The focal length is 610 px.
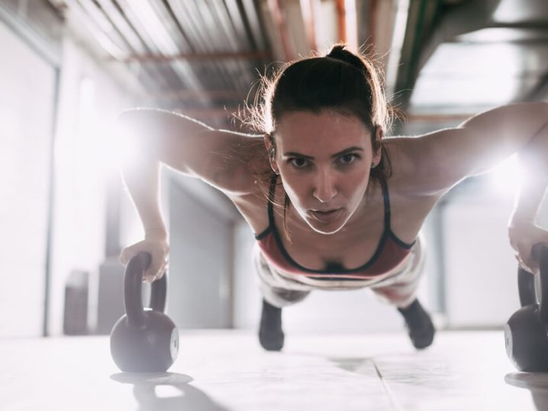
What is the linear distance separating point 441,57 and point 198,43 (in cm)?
254

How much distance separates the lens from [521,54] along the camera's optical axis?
6313 mm

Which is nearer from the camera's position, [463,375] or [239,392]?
[239,392]

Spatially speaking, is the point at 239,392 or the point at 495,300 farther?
the point at 495,300

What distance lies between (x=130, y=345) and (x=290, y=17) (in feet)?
16.8

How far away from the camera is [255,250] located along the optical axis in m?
2.64

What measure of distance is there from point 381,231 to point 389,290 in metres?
0.92

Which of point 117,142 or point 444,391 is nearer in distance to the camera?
point 444,391

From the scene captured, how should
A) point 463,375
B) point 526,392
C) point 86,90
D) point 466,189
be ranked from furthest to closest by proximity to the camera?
point 466,189 > point 86,90 > point 463,375 > point 526,392

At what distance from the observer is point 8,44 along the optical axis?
5620mm

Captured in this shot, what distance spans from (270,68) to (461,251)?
7.13 meters

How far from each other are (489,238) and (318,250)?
37.2ft

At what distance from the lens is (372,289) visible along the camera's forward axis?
9.42 ft

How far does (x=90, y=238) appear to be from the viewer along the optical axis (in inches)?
282

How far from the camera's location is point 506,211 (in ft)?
41.2

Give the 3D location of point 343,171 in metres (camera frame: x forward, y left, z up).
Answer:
(1.55, -0.18, 0.09)

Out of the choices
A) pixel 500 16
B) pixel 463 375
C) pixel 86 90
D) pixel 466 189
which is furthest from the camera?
pixel 466 189

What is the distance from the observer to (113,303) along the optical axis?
6862 mm

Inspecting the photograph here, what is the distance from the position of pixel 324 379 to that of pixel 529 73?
6469mm

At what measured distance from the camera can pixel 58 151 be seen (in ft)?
21.2

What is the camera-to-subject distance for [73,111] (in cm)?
683

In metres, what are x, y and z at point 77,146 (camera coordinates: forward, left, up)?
(6.79, 2.13, 0.64)

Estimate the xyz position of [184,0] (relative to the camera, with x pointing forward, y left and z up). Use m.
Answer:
(5.45, 0.79, 1.81)
